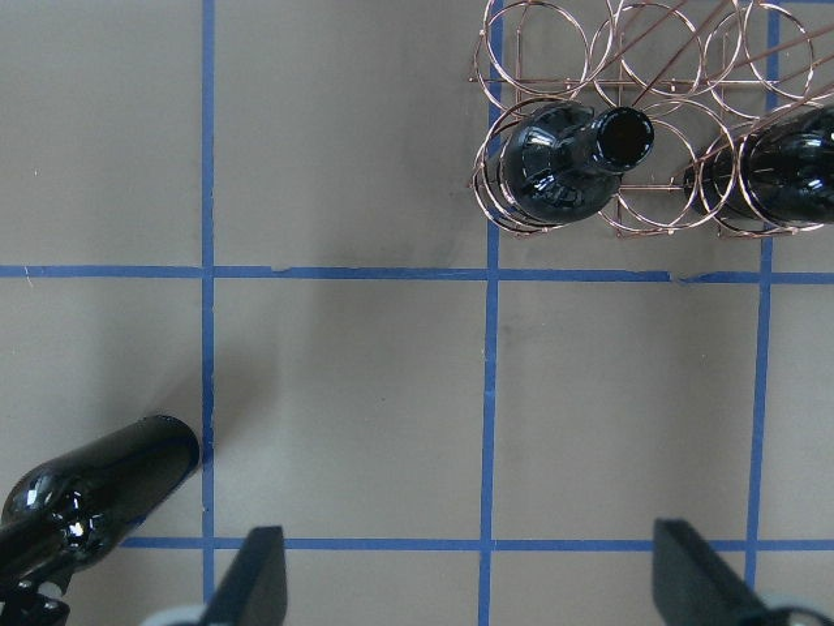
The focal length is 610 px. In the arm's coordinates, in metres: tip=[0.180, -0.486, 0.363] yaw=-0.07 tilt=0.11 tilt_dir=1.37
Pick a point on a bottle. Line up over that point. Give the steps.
Bottle: at (554, 175)
Spot straight below the gripper: (429, 380)
Error right in the image ~ 0.069 m
Error up in the image ~ 0.133 m
Image right, in the arm's axes = (cos(yaw), sin(yaw)) = (cos(-0.07), sin(-0.07)) = (0.998, -0.070)
Image up, in the arm's axes = (-sin(yaw), cos(yaw)) = (0.070, 0.998)
Move = error right * image right + error up * image up = 0.069 * (0.998, -0.070) + 0.133 * (0.070, 0.998) = (0.078, 0.128) m
New position = tip + move = (0.180, -0.486) + (0.078, 0.128) = (0.258, -0.358) m
Length of the move = sqrt(0.078**2 + 0.128**2) = 0.150 m
Lined up already (within 0.02 m)? 0.150 >= 0.02, so no
